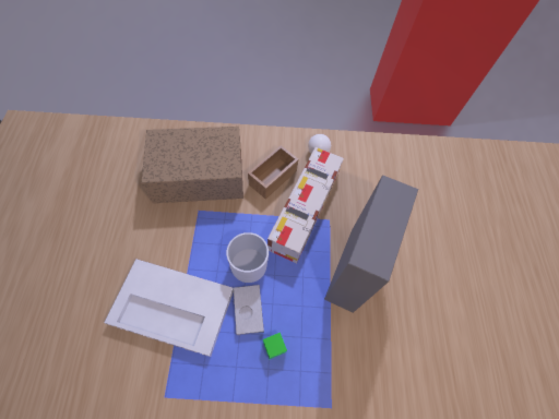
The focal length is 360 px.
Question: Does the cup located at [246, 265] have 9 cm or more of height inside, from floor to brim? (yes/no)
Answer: No.

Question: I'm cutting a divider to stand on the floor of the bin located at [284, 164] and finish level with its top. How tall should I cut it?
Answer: 3 cm.

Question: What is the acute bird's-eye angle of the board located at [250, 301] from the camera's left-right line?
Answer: 83 deg.

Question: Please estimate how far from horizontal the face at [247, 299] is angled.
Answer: 0 deg.

